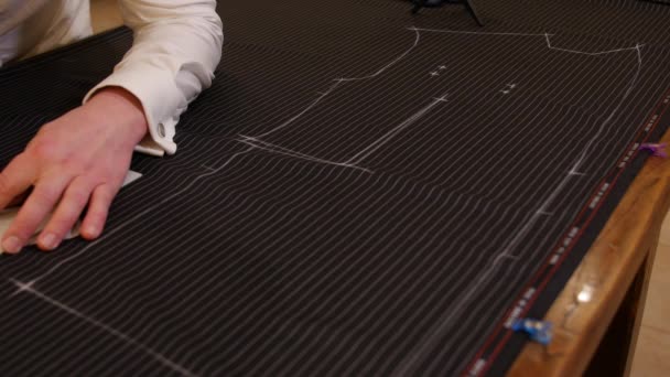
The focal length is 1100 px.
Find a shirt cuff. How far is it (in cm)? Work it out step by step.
Position in the image: (151, 104)
Opposite edges: (127, 66), (175, 151)
Span in pixels = sqrt((175 - 127)^2 + (151 - 66)^2) = 98 px
Physical span: about 10.5 cm
Depth = focal length * physical span / span in pixels = 1100 * 10.5 / 98 = 117.9 cm
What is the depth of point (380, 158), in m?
1.131
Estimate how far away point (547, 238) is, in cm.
99.1
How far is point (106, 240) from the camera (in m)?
1.019
